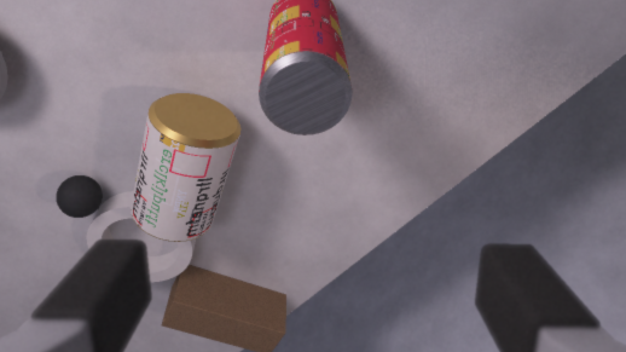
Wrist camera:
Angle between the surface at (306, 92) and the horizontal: 0°
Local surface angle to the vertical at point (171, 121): 1°
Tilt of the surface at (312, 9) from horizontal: 90°
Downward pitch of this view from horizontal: 53°
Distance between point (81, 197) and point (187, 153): 14 cm
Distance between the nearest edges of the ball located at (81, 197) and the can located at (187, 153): 4 cm
